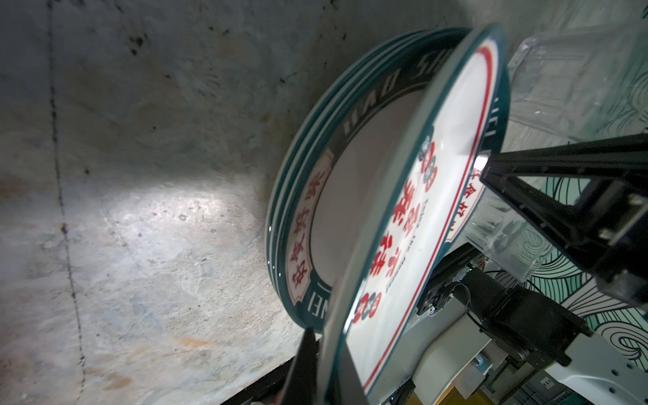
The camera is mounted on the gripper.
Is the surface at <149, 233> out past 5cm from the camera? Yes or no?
yes
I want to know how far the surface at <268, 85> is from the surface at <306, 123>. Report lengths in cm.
2.7cm
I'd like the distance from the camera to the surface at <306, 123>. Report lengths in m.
0.097m
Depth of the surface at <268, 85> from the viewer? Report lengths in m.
0.104m
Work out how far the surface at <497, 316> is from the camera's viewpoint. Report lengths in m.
0.332m
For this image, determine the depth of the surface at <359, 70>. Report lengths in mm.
94mm
